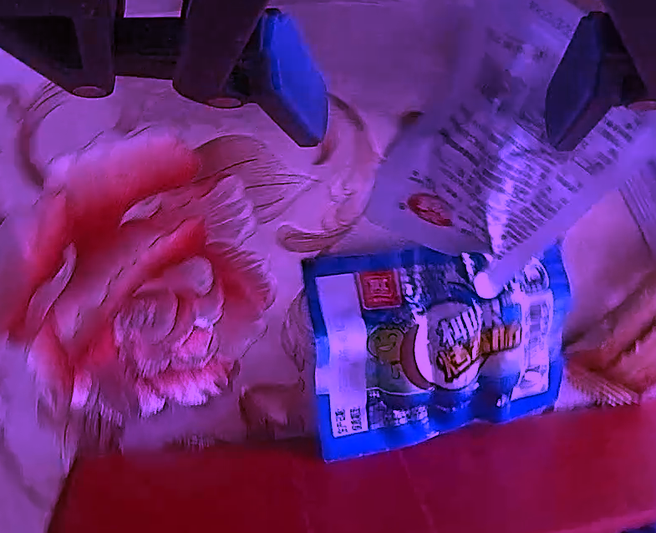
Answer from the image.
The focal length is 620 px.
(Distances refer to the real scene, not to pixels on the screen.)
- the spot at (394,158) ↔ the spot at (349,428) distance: 8.9 cm.
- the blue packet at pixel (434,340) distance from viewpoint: 19.3 cm.
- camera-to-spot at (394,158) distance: 19.0 cm.
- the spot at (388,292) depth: 19.1 cm.
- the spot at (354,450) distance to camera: 20.1 cm.
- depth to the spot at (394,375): 19.7 cm.
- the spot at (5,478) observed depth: 20.3 cm.
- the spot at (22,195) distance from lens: 17.9 cm.
